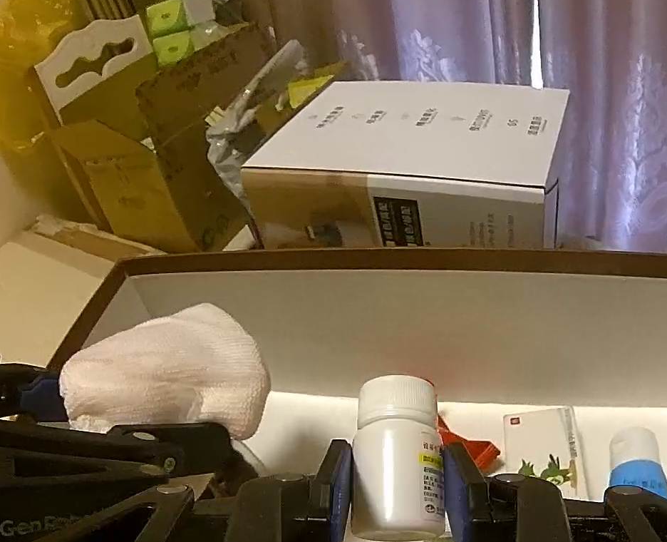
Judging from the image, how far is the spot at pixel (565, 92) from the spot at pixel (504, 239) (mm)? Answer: Straight line: 134 mm.
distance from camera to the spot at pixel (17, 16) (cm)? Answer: It's roughly 105 cm from the lens.
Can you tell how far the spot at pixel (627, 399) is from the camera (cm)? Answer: 27 cm from the camera.
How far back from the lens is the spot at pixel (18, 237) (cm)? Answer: The camera is 138 cm from the spot at pixel (18, 237).
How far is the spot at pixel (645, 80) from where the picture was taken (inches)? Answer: Estimated at 39 in.
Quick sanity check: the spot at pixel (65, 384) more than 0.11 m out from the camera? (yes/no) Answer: Yes.
